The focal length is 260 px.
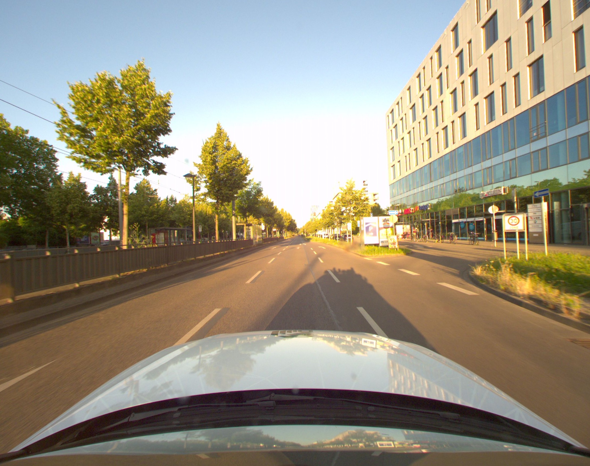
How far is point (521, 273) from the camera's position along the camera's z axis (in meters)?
7.01

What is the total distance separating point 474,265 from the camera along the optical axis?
9477 millimetres

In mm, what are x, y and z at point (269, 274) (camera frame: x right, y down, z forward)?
(-1013, 1590, 9869)

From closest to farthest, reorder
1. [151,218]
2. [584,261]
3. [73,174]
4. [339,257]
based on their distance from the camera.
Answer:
[584,261] < [339,257] < [73,174] < [151,218]

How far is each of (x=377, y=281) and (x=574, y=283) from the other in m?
4.16

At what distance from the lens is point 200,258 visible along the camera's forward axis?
13552 mm

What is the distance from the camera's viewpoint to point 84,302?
5538 mm

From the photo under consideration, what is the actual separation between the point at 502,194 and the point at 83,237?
74.5 m

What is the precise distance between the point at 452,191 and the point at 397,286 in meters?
30.0

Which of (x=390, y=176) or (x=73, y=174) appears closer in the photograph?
(x=73, y=174)

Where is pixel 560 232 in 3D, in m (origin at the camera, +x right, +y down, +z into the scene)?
(19.43, -0.02, 19.32)

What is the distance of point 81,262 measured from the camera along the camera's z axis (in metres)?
6.36

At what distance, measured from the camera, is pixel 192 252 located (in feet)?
42.6

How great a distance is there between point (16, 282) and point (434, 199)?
131 ft

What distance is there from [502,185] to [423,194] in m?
15.1

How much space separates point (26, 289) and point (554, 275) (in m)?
11.5

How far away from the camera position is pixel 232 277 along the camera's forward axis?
9.34 m

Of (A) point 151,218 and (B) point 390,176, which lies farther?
(B) point 390,176

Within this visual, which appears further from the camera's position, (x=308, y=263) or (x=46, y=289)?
(x=308, y=263)

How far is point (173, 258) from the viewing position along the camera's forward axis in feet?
36.1

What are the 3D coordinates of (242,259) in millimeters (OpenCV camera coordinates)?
(-3288, 1662, 15897)

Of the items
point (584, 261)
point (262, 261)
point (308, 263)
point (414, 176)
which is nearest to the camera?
point (584, 261)

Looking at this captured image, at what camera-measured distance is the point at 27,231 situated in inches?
1767
